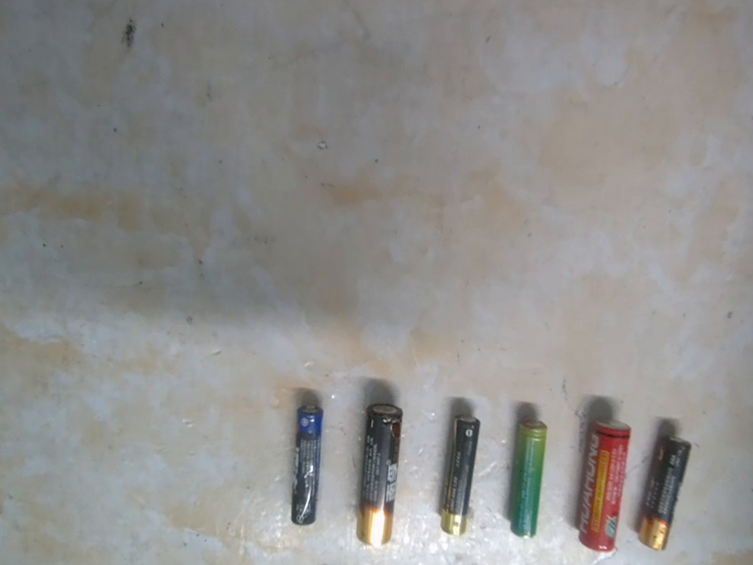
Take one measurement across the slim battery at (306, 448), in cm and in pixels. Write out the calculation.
True size ≈ 4.3 cm
Edge pixels: (303, 524), (309, 406)
Size in pixels = √((309 - 303)² + (524 - 406)²) = 118 px
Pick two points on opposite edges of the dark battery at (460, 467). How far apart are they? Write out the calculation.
True size ≈ 4.4 cm
Edge pixels: (452, 534), (467, 416)
Size in pixels = √((467 - 452)² + (534 - 416)²) = 119 px
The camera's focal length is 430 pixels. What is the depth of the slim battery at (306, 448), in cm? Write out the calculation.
Distance from the camera = focal length · true size / size in pixels = 430 · 4.3 / 118 = 15.7 cm
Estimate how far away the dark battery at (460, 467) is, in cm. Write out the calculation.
Distance from the camera = focal length · true size / size in pixels = 430 · 4.4 / 119 = 15.9 cm
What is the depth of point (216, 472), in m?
0.168
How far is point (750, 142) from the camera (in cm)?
16.1
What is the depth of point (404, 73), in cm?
15.1
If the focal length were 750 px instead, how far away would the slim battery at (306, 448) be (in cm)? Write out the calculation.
Distance from the camera = focal length · true size / size in pixels = 750 · 4.3 / 118 = 27.3 cm
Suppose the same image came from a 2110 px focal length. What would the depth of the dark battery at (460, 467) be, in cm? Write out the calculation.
Distance from the camera = focal length · true size / size in pixels = 2110 · 4.4 / 119 = 78.0 cm
